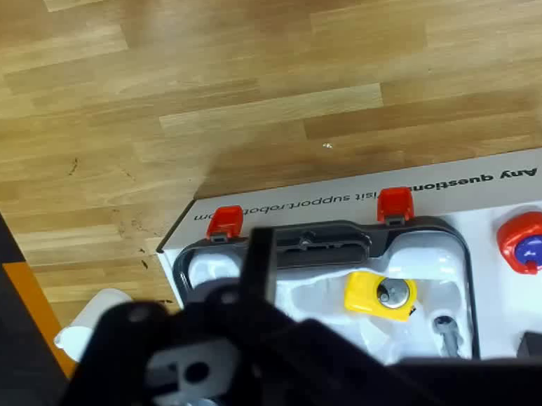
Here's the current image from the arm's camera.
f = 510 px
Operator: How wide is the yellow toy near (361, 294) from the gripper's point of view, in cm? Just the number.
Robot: 3.9
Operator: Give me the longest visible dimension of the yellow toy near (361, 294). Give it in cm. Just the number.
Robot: 6.7
